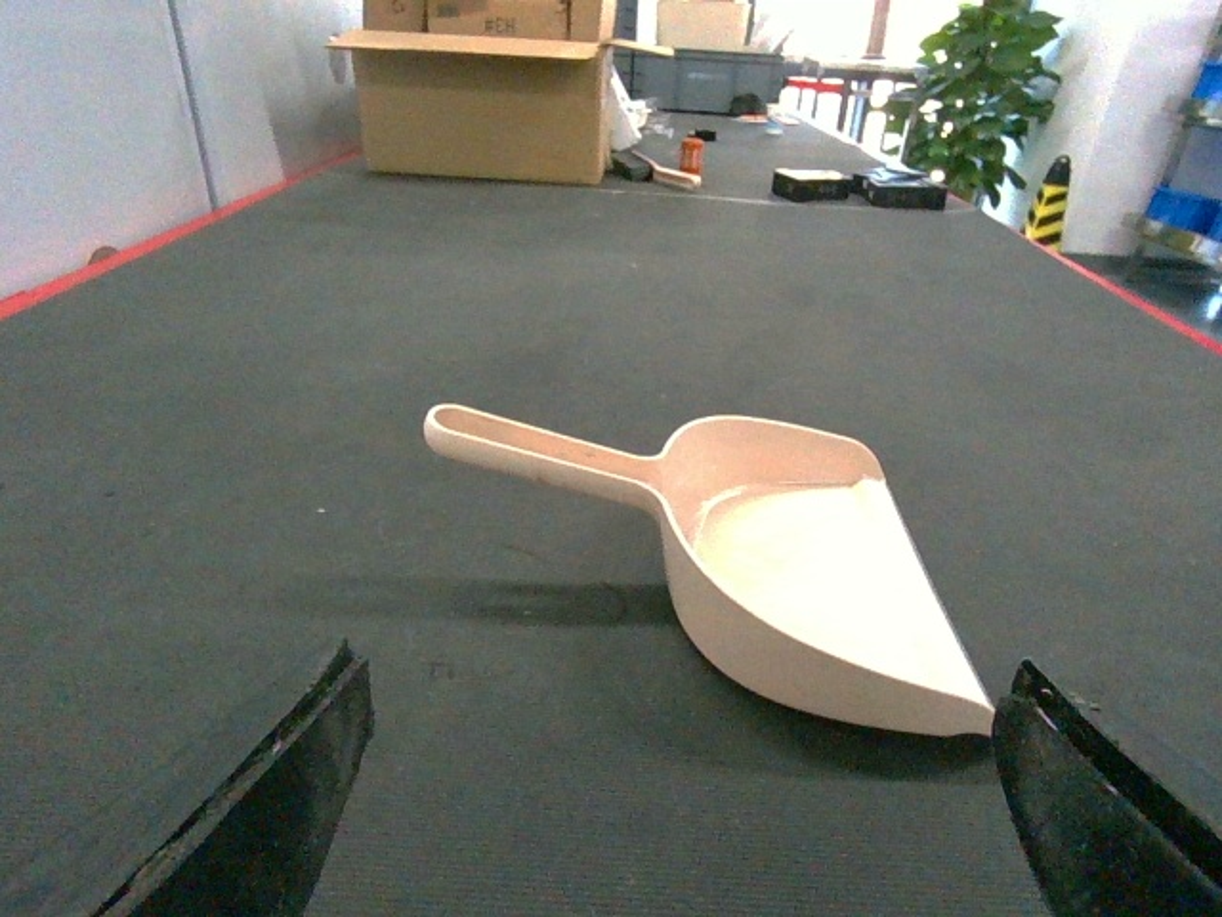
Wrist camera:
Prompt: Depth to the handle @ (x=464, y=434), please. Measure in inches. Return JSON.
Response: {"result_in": 15.9}

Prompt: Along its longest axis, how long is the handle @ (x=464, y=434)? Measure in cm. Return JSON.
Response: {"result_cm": 12.3}

